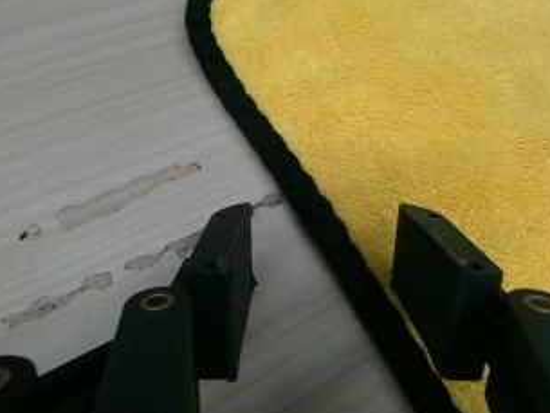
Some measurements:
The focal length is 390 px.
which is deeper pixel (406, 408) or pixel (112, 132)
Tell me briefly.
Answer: The more distant is pixel (112, 132).
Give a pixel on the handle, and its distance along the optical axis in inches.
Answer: I can't answer that: there isn't a handle in the photo.
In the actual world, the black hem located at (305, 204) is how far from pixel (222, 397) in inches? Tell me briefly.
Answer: It's about 2.3 inches.
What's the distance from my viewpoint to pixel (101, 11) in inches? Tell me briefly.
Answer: Roughly 6.6 inches from the viewpoint.
